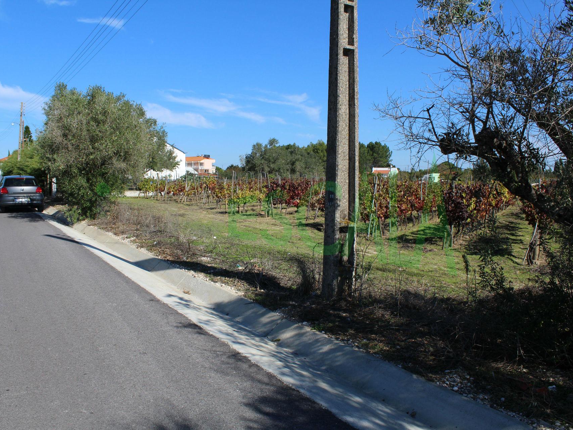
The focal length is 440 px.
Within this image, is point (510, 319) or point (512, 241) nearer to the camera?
point (510, 319)

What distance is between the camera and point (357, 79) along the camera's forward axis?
19.7 ft

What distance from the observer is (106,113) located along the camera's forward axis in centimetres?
1595

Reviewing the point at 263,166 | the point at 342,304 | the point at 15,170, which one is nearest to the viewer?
the point at 342,304

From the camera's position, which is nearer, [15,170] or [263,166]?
[15,170]

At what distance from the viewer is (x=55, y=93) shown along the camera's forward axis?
2259 cm

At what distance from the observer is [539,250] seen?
38.7ft

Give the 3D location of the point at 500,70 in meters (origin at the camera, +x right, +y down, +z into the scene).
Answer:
(2.08, -1.40, 4.33)

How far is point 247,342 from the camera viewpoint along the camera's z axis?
5373 millimetres

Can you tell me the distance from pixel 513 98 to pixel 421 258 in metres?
8.54

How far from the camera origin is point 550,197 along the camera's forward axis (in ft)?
13.9

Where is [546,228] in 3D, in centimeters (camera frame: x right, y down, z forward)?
(308, 16, 532)

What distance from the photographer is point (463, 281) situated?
906 cm

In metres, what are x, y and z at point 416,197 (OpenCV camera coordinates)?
(5.26, -0.70, 18.06)

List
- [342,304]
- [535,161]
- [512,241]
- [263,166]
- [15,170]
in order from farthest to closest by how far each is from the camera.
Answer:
[263,166], [15,170], [512,241], [342,304], [535,161]

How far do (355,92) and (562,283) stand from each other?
3.34 metres

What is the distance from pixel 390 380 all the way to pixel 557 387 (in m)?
1.37

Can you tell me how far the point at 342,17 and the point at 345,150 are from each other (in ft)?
5.81

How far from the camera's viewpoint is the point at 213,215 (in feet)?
73.6

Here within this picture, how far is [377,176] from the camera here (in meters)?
17.8

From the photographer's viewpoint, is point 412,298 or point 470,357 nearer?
point 470,357

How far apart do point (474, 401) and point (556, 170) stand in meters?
2.16

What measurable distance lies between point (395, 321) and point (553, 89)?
116 inches
